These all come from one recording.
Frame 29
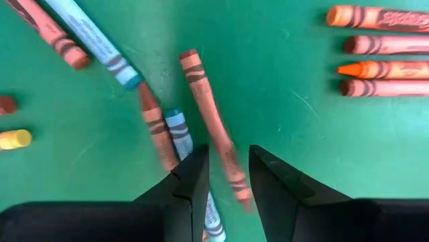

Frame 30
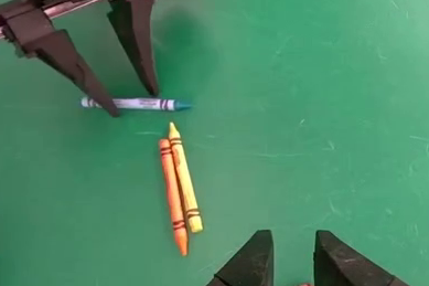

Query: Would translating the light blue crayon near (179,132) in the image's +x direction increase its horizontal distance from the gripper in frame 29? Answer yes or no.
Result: No.
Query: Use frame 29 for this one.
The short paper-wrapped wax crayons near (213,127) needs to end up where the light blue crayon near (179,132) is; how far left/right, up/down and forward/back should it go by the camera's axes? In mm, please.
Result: Left by 16 millimeters, down by 2 millimeters and back by 4 millimeters.
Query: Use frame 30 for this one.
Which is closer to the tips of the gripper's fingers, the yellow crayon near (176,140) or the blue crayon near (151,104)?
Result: The yellow crayon.
